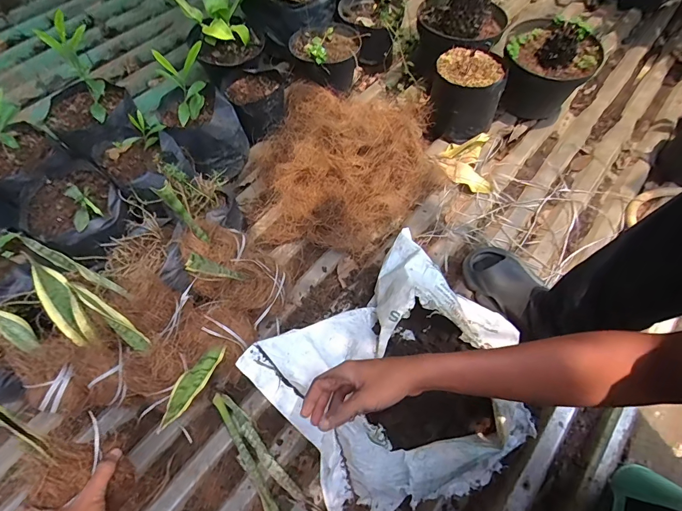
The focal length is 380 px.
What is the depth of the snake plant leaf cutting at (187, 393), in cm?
51.4
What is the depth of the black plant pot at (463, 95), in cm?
88.2
